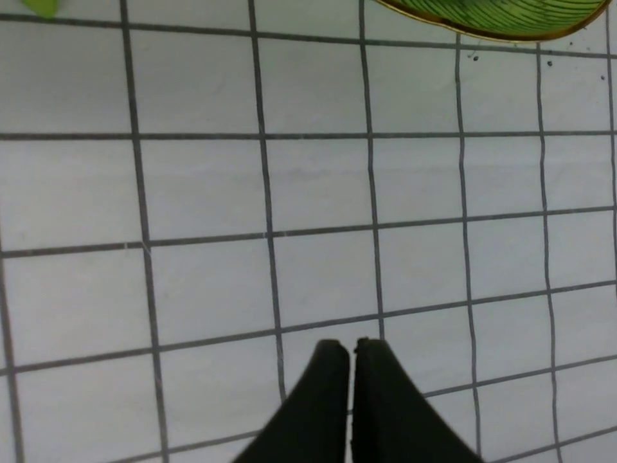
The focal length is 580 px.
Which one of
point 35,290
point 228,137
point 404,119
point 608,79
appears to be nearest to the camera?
point 35,290

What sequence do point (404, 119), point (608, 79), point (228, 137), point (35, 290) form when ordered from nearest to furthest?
point (35, 290), point (228, 137), point (404, 119), point (608, 79)

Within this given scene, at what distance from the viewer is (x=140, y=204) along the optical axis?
0.224 meters

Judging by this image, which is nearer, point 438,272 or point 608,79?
point 438,272

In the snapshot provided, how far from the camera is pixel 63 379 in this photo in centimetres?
21.6

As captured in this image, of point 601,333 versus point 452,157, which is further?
point 601,333

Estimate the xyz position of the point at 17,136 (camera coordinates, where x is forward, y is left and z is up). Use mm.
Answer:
(209, 101, 33)

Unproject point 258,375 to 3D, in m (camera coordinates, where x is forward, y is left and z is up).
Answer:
(0.243, 0.021, -0.060)

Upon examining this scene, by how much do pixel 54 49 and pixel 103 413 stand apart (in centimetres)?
13.3

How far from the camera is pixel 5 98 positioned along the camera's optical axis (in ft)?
0.679

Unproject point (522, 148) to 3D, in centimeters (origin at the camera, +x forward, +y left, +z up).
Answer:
(29.1, -10.9, 4.2)

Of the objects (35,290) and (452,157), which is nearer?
(35,290)

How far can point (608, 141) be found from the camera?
314mm

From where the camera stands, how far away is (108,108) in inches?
8.62

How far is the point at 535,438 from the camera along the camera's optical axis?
298mm

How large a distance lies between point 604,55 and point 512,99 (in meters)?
0.070

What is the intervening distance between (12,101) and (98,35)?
0.038 m

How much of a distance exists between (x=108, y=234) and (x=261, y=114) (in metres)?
0.076

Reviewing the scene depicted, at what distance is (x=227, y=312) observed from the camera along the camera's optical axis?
0.238 metres

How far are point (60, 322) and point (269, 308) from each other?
0.078 metres

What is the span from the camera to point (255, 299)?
24.2cm

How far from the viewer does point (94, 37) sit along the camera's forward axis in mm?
217

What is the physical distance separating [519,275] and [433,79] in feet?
0.356
